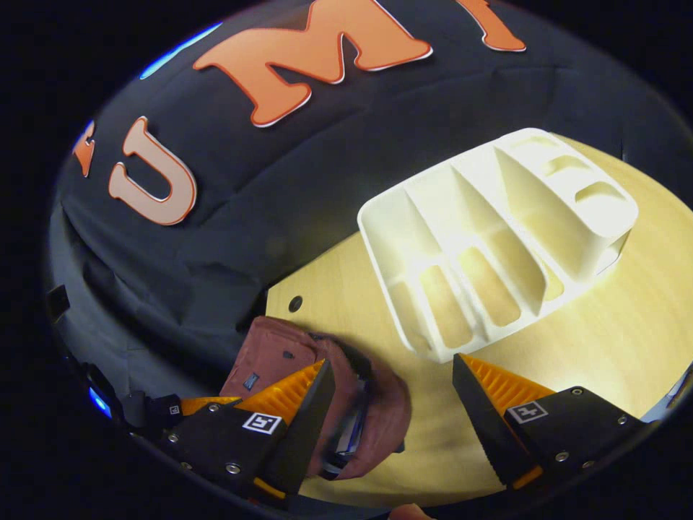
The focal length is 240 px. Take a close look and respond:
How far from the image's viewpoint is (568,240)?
193 millimetres

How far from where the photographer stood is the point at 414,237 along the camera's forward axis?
0.376 metres

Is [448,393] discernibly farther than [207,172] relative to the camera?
No

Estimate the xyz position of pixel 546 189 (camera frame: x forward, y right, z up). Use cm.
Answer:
(18.8, 23.4, 10.1)

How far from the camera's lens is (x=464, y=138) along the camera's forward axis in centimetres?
41.3

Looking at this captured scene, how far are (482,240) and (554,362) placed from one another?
0.270 metres

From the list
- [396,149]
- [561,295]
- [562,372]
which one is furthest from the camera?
[396,149]

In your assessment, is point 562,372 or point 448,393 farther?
point 448,393

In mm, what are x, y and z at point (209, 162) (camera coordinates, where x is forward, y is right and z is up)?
(362, -279, 215)

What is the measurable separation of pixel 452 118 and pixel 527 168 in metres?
0.258

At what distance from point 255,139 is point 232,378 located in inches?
20.98

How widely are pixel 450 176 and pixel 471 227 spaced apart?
0.127 m

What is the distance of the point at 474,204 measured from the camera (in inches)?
12.76

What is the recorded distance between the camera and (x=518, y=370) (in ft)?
0.685

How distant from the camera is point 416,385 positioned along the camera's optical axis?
29.5cm

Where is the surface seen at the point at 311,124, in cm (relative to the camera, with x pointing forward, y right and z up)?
(34.6, -7.3, 27.2)

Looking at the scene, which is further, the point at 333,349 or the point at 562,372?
the point at 333,349

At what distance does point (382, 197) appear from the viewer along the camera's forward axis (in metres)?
0.321

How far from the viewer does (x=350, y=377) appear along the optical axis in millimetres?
296

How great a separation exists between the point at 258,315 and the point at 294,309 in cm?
18.3

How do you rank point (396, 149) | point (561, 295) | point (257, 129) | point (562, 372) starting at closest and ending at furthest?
1. point (562, 372)
2. point (561, 295)
3. point (257, 129)
4. point (396, 149)

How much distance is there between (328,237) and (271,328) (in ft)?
0.990

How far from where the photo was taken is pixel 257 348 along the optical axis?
1.356 feet
